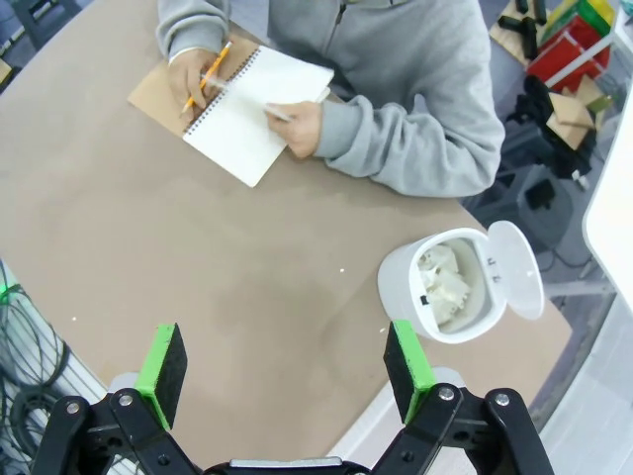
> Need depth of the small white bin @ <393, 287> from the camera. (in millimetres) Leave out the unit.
463
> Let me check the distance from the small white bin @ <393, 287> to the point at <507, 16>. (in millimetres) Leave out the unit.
2106
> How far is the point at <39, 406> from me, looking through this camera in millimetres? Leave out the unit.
550
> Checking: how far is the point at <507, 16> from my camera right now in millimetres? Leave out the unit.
1623
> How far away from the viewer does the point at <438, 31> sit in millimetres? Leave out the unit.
431
